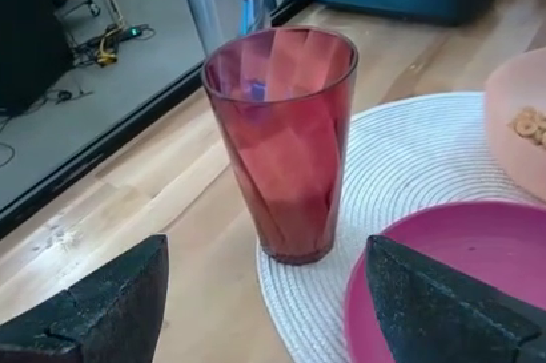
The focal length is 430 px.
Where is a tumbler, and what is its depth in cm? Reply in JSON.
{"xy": [280, 134], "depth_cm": 23.4}
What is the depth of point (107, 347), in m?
0.067
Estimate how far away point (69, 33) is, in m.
3.156
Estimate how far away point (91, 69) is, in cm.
269.4
